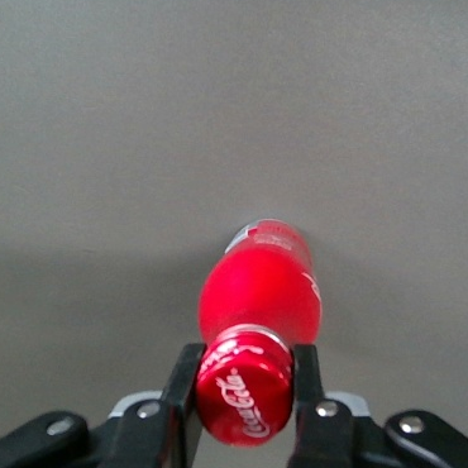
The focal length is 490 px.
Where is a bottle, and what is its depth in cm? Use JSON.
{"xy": [261, 301], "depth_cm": 16.9}
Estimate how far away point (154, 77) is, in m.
0.30
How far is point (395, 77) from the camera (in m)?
0.30
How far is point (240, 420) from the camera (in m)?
0.13
